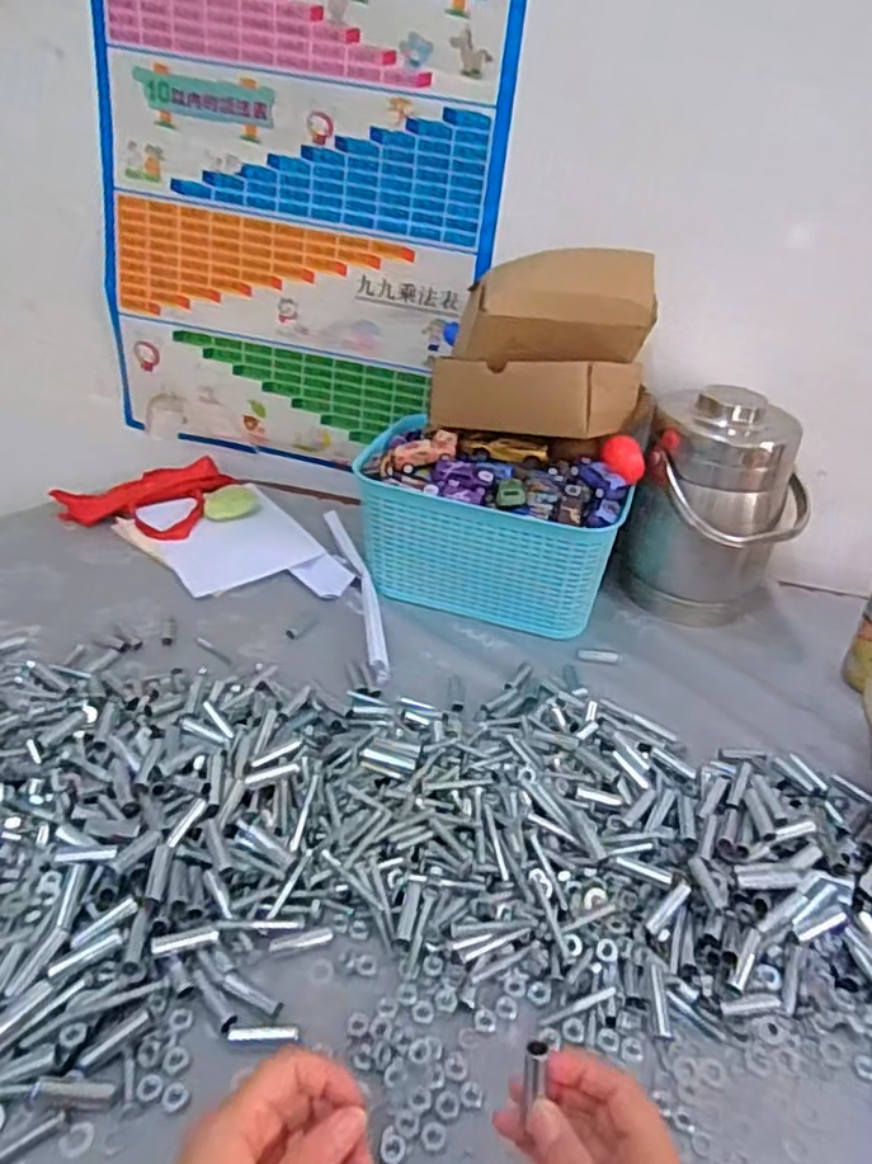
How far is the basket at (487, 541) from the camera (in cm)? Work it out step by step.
Opposite edges: (353, 468), (610, 558)
True span ~ 28.8 cm
Span in pixels = sqrt((610 - 353)**2 + (558 - 468)**2) = 272 px
Focal length ~ 800 px
Distance from the camera = focal length * true span / span in pixels = 800 * 28.8 / 272 = 84.7 cm
